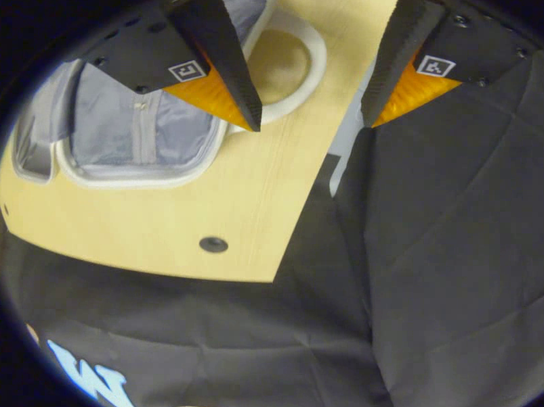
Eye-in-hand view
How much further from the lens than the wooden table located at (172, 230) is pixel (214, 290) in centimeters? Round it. about 27 centimeters
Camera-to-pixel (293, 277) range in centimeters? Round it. about 81 centimeters
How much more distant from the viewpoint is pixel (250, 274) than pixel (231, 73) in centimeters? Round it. about 48 centimeters
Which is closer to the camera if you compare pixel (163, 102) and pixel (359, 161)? pixel (163, 102)
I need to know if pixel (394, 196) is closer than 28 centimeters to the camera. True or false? false
